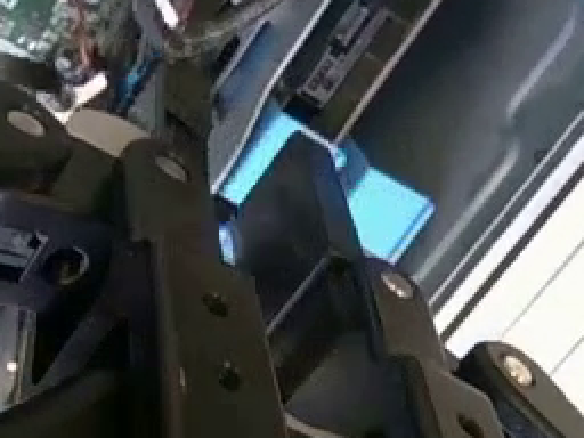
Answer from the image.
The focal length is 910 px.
A string stretched from the point at (560, 288) to the blue carrier near (386, 213) would measure 24.6cm.
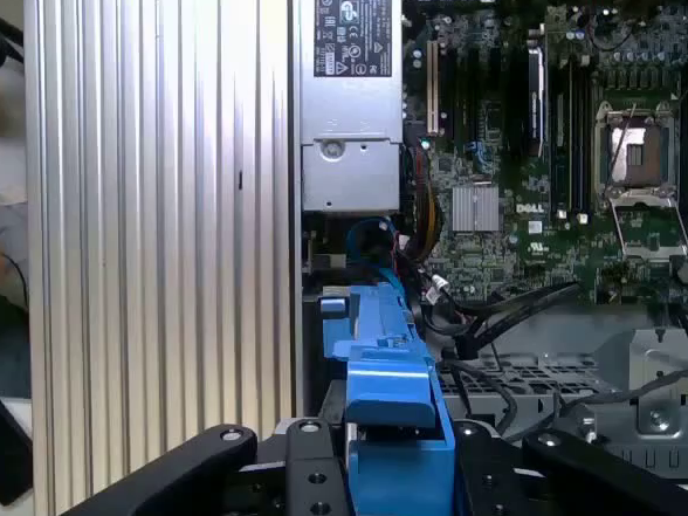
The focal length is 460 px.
A string stretched from the point at (687, 455) to the blue carrier near (389, 379) would measure 39.0cm.
